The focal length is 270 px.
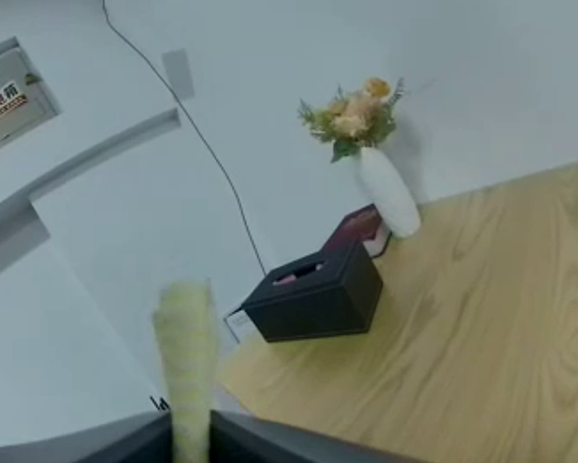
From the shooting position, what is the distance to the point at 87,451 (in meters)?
0.042

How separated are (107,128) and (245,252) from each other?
0.725 meters

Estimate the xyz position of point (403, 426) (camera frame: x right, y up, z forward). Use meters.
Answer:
(0.120, -0.171, 0.218)

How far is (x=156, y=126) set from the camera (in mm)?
984

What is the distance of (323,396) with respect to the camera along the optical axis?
0.302 m

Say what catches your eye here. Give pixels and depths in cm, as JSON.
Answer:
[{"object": "black box", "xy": [312, 297], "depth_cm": 39.0}, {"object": "cloth", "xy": [187, 439], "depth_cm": 7.2}]

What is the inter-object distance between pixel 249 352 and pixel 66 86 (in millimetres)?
1150

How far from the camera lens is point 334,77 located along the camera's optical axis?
666 mm

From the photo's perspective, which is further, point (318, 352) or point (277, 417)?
point (318, 352)

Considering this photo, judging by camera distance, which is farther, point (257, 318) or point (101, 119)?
point (101, 119)

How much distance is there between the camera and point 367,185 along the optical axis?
1.874 feet

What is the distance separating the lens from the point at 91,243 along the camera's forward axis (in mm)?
742

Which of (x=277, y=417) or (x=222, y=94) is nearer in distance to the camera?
(x=277, y=417)

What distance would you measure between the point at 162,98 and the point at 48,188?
1.871ft

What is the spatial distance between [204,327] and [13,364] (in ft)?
3.687

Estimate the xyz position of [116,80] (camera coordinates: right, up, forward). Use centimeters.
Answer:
(-62.6, 63.9, 86.8)

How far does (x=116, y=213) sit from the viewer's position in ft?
2.678

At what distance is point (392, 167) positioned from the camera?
0.557m
